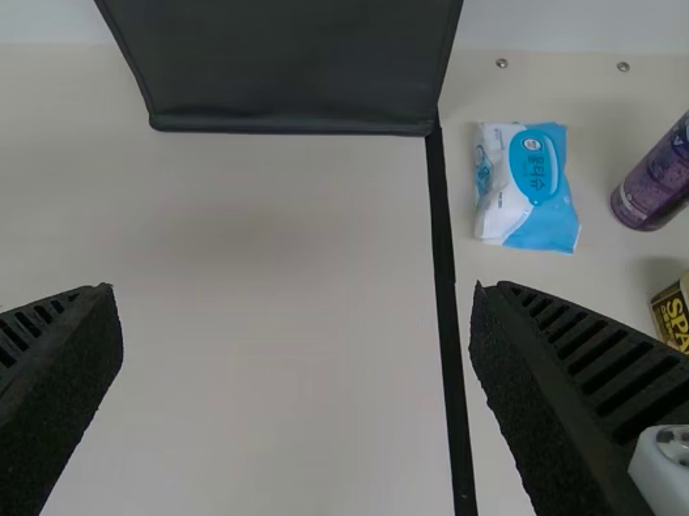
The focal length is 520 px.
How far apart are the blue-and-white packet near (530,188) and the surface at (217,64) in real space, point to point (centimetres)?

29.8

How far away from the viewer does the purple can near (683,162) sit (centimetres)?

41.9

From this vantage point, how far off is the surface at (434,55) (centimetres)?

45.4

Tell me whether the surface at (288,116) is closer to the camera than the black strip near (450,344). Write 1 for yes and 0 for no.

0

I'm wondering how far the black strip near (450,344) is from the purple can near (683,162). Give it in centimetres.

23.9

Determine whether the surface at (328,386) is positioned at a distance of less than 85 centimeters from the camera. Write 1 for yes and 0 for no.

1

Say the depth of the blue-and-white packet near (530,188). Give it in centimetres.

45.4

